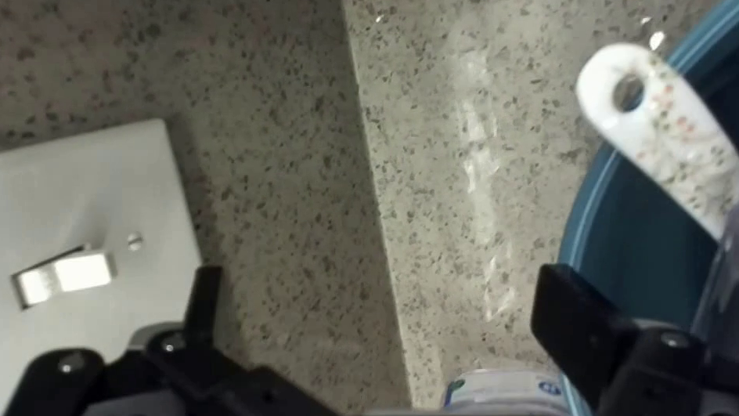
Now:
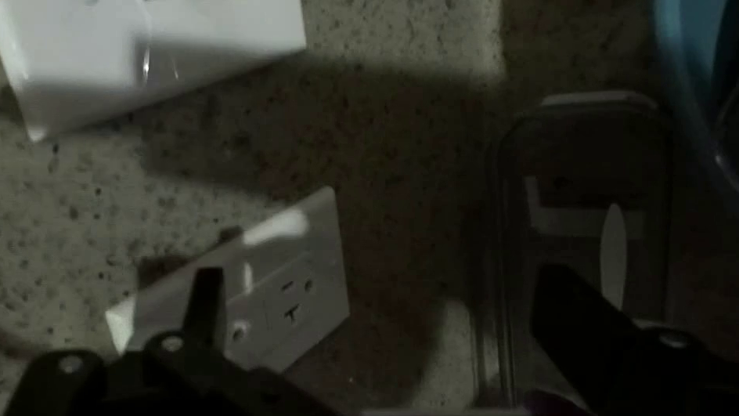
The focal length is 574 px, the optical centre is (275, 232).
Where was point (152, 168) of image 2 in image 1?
out of view
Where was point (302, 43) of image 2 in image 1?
hidden
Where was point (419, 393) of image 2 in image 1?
out of view
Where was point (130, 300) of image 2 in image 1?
out of view
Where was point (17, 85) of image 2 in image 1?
out of view
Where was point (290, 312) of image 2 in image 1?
out of view
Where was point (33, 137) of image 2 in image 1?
out of view
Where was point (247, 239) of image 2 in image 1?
out of view
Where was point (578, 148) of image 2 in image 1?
out of view
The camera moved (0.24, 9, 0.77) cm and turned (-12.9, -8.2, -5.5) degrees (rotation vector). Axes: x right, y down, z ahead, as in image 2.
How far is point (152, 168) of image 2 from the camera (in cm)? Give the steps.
Match in image 1: out of view, so can't triangulate
Depth ≈ 18.8 cm
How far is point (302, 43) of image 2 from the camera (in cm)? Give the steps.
Match in image 1: hidden, so can't triangulate
Depth ≈ 22.2 cm
